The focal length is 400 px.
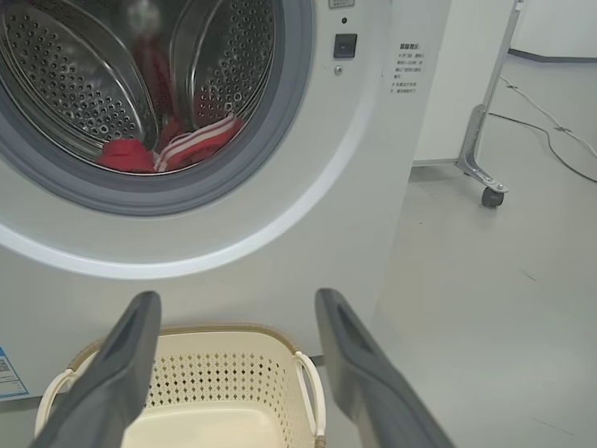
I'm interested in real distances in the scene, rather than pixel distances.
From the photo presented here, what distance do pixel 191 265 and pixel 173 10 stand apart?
1.326ft

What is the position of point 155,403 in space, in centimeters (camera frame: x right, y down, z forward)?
(-19.0, 24.4, 49.1)

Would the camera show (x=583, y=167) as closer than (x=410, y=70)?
No

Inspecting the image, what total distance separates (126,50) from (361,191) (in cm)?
45.5

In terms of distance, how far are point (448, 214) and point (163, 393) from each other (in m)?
0.845

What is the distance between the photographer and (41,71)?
608mm

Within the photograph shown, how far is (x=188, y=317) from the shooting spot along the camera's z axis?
1.552 ft

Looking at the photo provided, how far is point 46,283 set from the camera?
0.386m

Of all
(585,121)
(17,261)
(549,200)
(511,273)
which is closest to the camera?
(17,261)

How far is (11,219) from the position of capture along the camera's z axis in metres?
0.362

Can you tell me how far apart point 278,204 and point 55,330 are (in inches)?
11.89

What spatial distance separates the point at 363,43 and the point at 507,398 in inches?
21.14

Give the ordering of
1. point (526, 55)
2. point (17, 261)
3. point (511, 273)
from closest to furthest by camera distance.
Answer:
point (17, 261)
point (511, 273)
point (526, 55)

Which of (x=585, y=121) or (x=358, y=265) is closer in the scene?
(x=358, y=265)

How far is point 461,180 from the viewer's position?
1.268m

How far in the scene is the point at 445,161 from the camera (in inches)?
48.02

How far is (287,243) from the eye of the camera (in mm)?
459

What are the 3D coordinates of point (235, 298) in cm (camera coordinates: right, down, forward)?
(-7.7, 9.3, 47.9)

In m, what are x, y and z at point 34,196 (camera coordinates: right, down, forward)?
(-0.261, -0.029, 0.360)

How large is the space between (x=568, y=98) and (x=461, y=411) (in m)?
2.112

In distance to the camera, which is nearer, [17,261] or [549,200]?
[17,261]

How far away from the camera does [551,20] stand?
9.162ft

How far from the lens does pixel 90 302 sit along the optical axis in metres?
0.414
